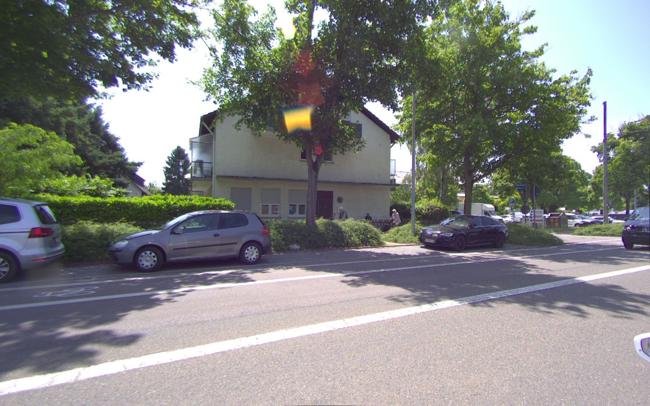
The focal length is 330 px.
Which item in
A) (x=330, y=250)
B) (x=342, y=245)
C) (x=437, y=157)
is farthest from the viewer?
(x=437, y=157)

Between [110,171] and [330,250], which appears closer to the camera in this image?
[330,250]

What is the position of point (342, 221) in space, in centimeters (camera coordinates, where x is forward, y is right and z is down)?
(1459, 66, 68)

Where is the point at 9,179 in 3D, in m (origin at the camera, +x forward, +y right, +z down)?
(13.47, -12.83, -1.00)

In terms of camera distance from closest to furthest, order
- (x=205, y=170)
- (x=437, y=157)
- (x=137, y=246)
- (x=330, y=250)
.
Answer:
(x=137, y=246) → (x=330, y=250) → (x=437, y=157) → (x=205, y=170)

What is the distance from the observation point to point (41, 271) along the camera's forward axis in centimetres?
755

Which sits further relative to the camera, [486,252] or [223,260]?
[486,252]

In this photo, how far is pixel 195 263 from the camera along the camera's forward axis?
9192mm

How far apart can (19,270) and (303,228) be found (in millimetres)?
8303

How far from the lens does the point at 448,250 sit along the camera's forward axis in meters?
13.1

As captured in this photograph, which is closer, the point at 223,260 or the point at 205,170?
the point at 223,260

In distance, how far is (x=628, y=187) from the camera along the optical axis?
3321cm

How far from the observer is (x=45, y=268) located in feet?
25.6

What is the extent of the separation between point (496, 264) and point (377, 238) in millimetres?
5956

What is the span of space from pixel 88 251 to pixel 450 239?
12612 millimetres

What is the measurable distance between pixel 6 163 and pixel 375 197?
62.7 feet

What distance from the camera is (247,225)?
31.3ft

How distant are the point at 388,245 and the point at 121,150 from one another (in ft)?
135

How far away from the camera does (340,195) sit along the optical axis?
22.8 m

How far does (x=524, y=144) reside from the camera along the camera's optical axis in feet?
58.8

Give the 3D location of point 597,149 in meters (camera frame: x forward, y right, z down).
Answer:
(30.52, 24.70, -4.90)

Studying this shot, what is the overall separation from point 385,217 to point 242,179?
8983 millimetres

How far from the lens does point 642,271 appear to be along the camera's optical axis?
26.8ft
